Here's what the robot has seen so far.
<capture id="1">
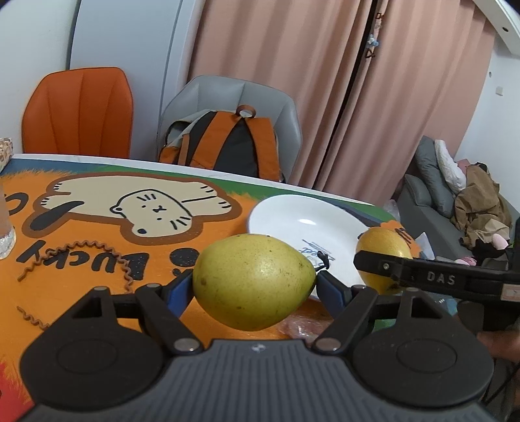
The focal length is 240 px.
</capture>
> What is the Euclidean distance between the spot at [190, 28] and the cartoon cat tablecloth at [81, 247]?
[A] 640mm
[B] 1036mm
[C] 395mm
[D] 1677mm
[B] 1036mm
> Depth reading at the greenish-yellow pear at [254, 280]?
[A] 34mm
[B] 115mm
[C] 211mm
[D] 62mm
[B] 115mm
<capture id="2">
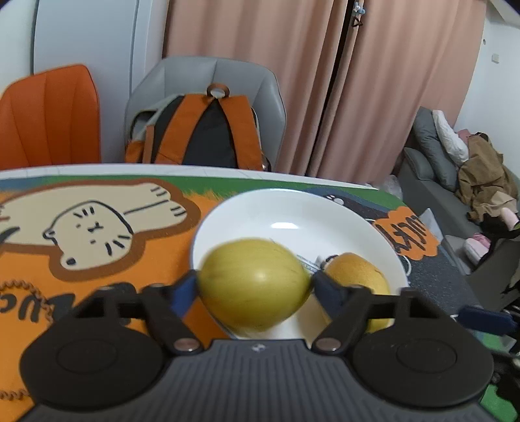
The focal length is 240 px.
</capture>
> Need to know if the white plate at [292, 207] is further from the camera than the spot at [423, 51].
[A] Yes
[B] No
[B] No
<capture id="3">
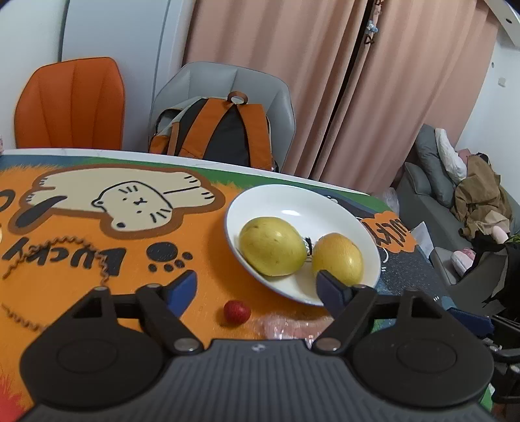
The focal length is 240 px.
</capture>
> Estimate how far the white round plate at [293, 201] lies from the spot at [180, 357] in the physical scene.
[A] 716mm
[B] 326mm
[B] 326mm
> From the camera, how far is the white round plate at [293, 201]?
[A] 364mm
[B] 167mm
[A] 364mm
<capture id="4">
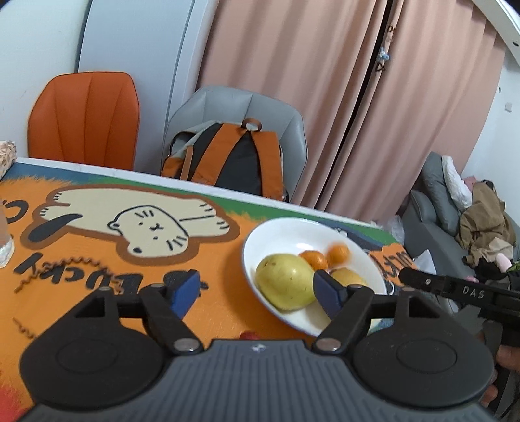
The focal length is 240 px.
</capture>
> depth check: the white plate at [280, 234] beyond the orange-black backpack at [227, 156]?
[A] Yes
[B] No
[B] No
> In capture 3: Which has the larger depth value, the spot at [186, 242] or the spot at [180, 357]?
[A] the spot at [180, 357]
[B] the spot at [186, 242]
[B] the spot at [186, 242]
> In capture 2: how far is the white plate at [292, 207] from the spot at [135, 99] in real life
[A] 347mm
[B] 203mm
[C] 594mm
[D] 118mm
[C] 594mm
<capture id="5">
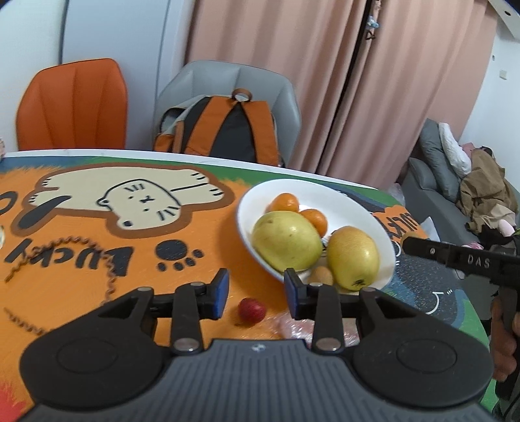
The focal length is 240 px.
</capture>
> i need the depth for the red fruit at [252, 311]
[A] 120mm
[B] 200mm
[B] 200mm
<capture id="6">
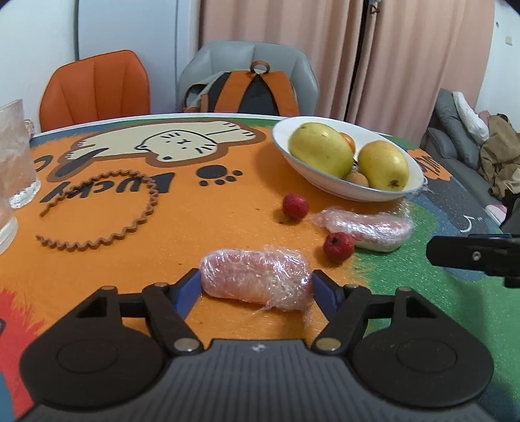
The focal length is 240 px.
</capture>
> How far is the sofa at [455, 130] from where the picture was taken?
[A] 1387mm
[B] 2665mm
[A] 1387mm
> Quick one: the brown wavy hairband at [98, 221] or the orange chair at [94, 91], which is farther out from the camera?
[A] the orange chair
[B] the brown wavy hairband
[A] the orange chair
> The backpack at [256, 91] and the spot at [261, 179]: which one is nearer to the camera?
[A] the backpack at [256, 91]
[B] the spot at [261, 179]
[B] the spot at [261, 179]
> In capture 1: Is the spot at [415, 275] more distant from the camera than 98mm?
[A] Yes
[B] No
[A] Yes
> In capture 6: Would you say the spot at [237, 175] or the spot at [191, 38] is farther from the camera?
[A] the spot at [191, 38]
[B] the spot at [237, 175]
[A] the spot at [191, 38]
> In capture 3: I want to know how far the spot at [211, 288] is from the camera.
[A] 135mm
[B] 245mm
[B] 245mm
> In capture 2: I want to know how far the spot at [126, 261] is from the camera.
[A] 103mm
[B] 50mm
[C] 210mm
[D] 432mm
[C] 210mm
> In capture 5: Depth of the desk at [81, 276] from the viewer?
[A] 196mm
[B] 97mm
[A] 196mm
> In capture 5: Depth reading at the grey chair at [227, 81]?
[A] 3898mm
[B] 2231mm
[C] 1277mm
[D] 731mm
[D] 731mm
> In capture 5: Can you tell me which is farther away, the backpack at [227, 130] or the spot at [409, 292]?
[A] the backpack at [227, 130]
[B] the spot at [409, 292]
[A] the backpack at [227, 130]
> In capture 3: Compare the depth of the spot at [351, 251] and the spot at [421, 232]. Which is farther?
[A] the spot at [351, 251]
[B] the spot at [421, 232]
[B] the spot at [421, 232]
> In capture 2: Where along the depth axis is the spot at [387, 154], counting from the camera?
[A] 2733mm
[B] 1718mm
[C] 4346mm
[B] 1718mm
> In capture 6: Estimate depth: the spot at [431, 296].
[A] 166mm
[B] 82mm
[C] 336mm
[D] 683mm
[A] 166mm
